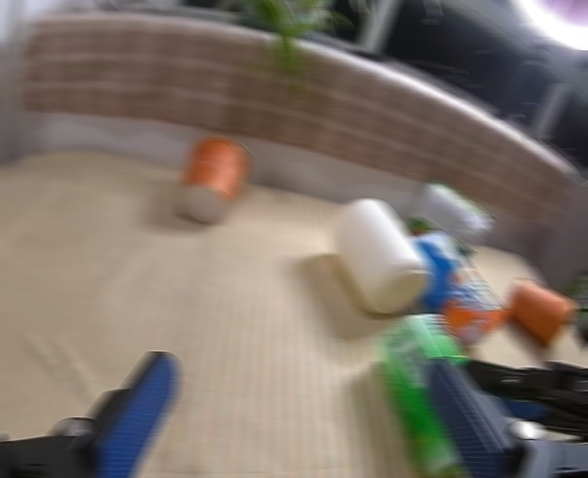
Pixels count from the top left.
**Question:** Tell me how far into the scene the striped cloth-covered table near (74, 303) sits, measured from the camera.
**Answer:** approximately 8.9 inches

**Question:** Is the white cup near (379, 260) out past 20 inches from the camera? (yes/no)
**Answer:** no

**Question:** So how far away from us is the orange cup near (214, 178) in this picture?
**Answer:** approximately 13.4 inches

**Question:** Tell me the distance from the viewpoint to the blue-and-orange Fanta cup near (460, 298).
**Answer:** approximately 11.6 inches

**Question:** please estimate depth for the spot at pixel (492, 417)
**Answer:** approximately 2.7 inches

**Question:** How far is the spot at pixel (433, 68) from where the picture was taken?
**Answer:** approximately 43.6 inches

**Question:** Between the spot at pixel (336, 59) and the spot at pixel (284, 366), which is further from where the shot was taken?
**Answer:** the spot at pixel (336, 59)

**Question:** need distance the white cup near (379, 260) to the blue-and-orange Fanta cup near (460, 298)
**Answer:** approximately 3.6 inches

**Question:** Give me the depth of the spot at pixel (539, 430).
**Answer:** approximately 2.3 inches

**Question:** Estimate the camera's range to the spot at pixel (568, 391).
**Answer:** approximately 4.8 inches

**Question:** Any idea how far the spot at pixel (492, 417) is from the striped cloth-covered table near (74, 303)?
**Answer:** approximately 10.8 inches

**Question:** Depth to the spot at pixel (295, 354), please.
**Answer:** approximately 10.1 inches

